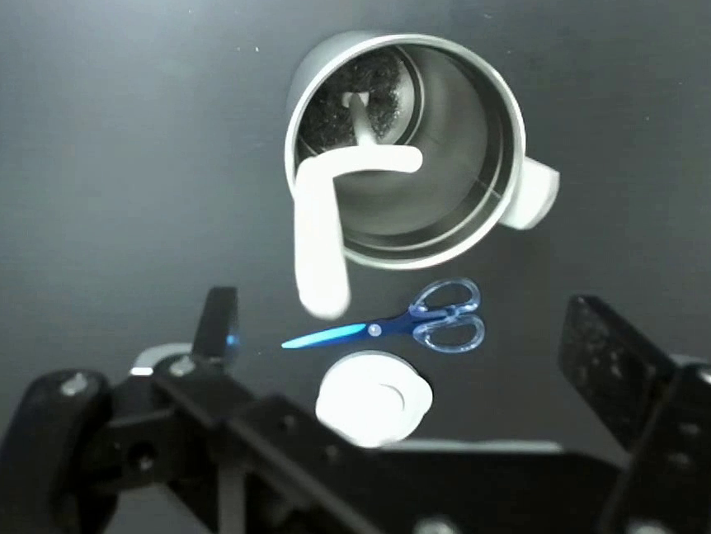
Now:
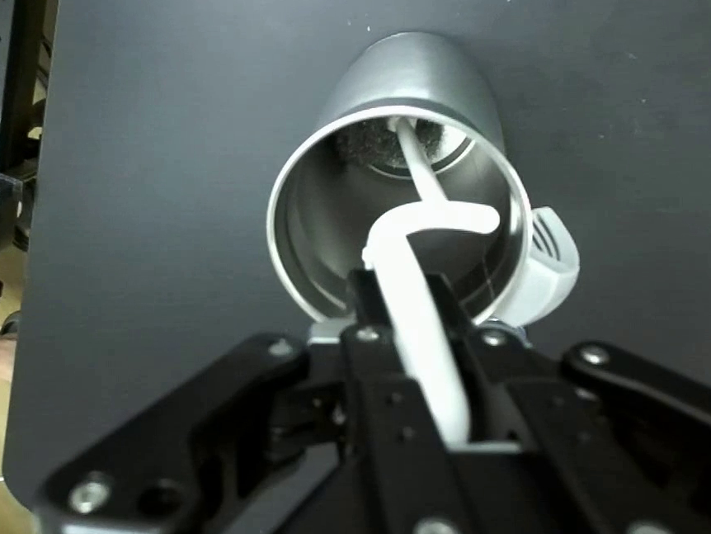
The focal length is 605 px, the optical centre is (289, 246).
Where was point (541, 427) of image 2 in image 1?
on the gripper
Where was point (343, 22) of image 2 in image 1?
[232, 49]
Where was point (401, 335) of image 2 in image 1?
moved
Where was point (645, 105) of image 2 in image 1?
[511, 54]
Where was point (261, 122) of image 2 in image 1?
[182, 158]
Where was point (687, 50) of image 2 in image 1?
out of view
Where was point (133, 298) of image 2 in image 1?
[102, 365]
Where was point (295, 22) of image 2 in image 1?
[190, 60]
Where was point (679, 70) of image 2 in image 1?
[529, 17]
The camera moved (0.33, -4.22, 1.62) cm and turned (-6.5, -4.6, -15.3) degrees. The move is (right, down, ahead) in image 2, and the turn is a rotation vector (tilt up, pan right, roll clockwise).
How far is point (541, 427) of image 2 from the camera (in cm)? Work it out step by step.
In image 1: it moves with the camera, so can't triangulate
Estimated depth ≈ 9.2 cm
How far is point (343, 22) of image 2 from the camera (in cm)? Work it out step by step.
In image 1: (232, 49)
Lens distortion: small
Corrected for the turn = (232, 49) rotated by (6.5, 4.6, 15.3) degrees = (344, -31)
Disparity in y = -31 - 22 = -53 px
Pixels from centre = -31 - 246 = -277 px
Depth = (focal length · move down - pixels from centre · move ahead) / disparity = (605 · (-4.22) - (-277) · 1.62) / (-53) = (-2553.1 - (-448.74)) / (-53) = -2104.36 / (-53) = 39.7 cm
